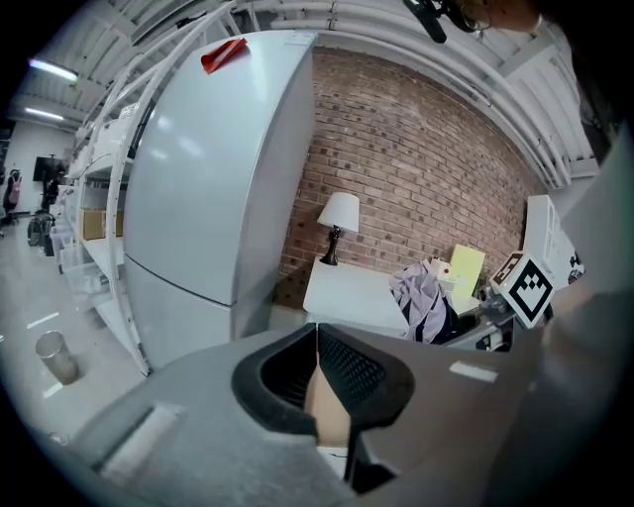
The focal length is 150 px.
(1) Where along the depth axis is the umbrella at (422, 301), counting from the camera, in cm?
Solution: roughly 16.4cm
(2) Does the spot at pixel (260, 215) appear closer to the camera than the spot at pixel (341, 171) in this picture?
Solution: yes
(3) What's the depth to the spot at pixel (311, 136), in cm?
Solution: roughly 70.8cm
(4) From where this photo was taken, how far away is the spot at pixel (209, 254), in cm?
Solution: roughly 28.8cm
